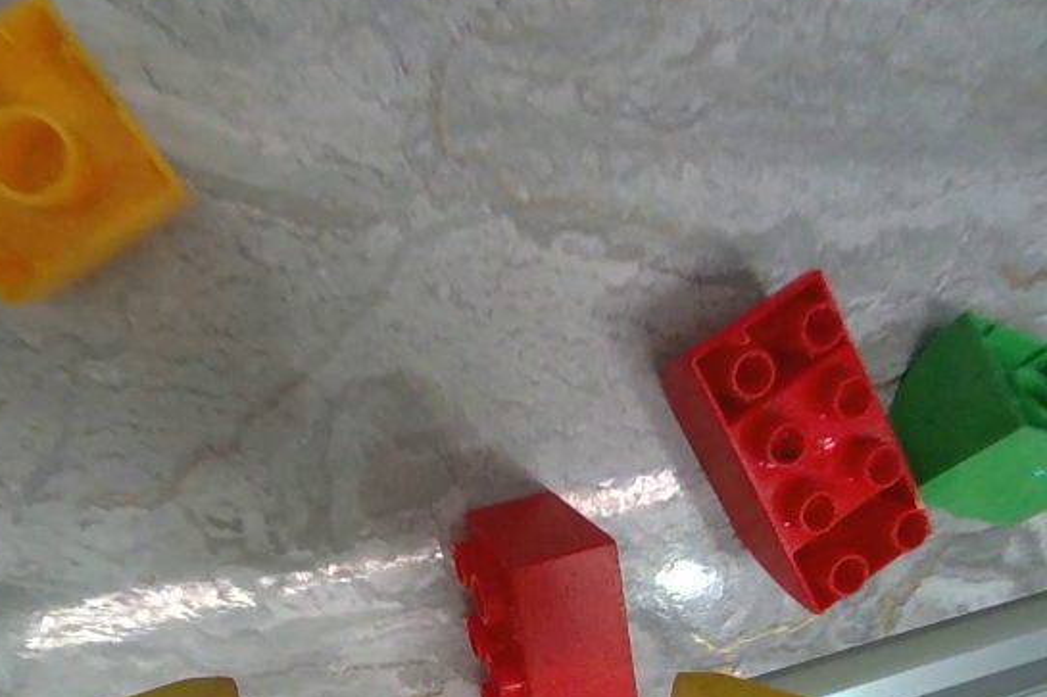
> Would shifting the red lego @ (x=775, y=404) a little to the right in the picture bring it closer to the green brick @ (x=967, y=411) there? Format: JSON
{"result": "yes"}
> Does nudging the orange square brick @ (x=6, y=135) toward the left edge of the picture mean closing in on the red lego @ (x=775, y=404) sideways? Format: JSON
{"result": "no"}
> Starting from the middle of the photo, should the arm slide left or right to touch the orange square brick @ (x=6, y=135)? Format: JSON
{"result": "left"}
